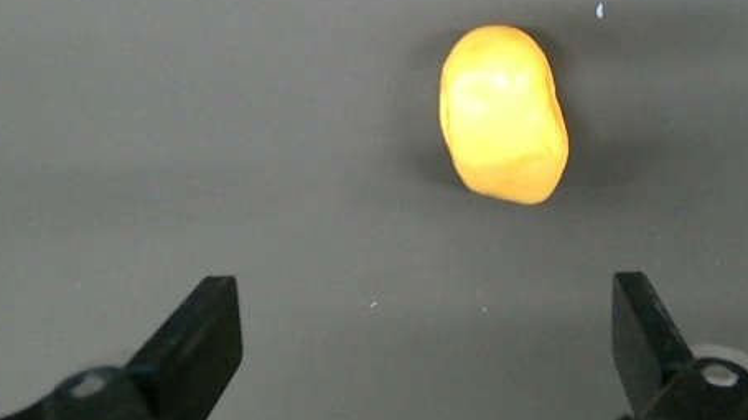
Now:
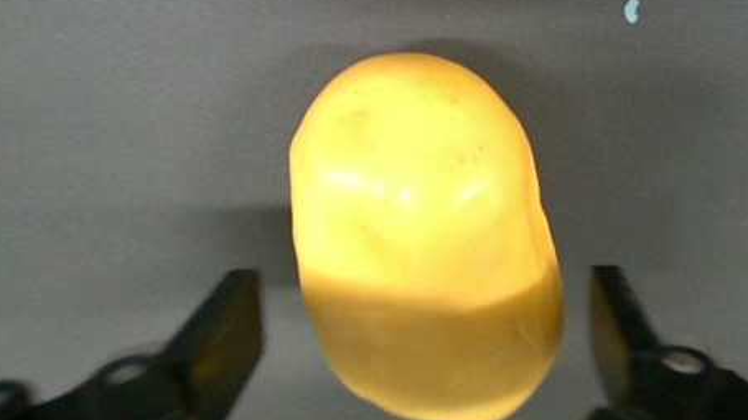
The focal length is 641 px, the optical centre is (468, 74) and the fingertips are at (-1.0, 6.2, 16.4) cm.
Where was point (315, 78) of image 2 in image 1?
[449, 45]
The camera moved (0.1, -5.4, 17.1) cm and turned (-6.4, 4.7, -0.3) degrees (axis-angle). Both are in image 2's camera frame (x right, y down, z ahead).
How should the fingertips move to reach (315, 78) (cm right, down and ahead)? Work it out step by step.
Same point in image 1: (449, 45)
Lens distortion: small
With the camera's turn undone = (449, 45) rotated by (6.4, -4.7, 0.3) degrees = (396, -28)
Shift in y = -28 − 78 = -106 px
Pixels from centre = -28 − 74 = -102 px
Depth = (focal length × move down − pixels from centre × move ahead) / shift = (641 × (-5.4) − (-102) × 17.1) / (-106) = (-3461.4 − (-1744.2)) / (-106) = -1717.2 / (-106) = 16.2 cm
Right of the camera = (x − centre x) × depth / focal length = (315 − 468) × 16.2 / 641 = -3.9 cm
Down from the camera = (y − centre y) × depth / focal length = (78 − 74) × 16.2 / 641 = 0.1 cm
From the fingertips = (right, down, depth) − fingertips = (-3.9, 0.1, 16.2) − (-1.0, 6.2, 16.4) = (-2.9, -6.1, -0.2) cm
Between the fingers? no
